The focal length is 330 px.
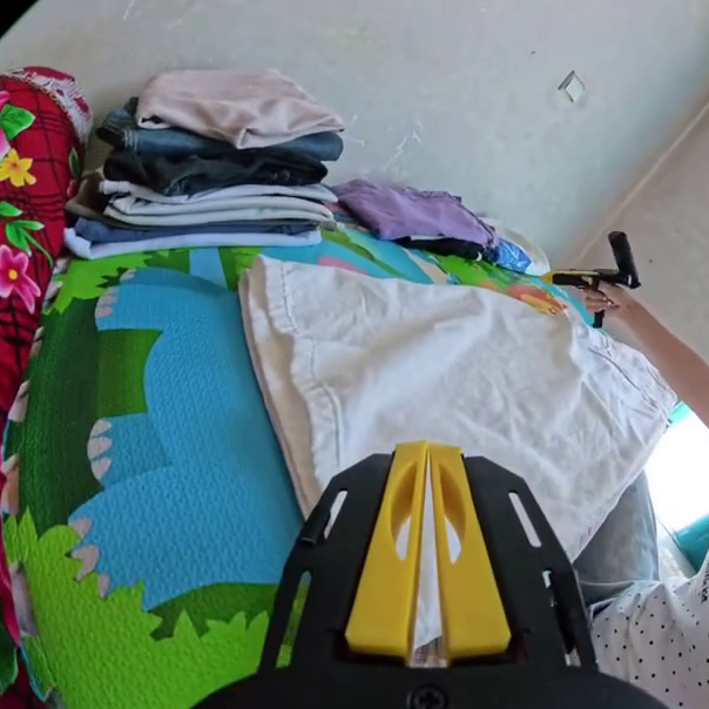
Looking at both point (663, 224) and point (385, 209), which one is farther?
point (663, 224)

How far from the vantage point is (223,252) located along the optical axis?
0.492m

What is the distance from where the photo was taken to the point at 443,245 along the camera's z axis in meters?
0.806

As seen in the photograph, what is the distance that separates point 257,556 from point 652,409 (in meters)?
0.910

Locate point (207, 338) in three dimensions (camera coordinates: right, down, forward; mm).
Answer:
(-156, -22, 345)

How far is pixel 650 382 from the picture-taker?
28.28 inches

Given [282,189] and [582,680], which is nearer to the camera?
[582,680]

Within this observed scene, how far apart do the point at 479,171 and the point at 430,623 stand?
1.301m

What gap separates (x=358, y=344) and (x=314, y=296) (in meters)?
0.088

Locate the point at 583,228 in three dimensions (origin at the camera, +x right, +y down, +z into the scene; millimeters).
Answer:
(1208, -791, 1534)

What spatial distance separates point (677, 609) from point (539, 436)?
1.199 ft

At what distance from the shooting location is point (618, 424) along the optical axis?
0.496 metres

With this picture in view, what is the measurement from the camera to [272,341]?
351 mm

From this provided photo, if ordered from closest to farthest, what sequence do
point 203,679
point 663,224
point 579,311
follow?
point 203,679 < point 579,311 < point 663,224

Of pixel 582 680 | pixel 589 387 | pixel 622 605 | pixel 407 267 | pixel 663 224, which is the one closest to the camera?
pixel 582 680

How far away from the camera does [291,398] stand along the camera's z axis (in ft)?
0.995

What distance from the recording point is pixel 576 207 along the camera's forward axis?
1381mm

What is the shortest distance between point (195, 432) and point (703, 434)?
7.758 feet

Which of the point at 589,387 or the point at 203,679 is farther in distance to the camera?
the point at 589,387

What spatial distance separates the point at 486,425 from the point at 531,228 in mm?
1417

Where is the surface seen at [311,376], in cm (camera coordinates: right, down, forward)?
(-4.2, 2.0, 33.1)

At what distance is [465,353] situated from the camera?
1.514 ft

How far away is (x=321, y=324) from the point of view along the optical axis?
0.393 m
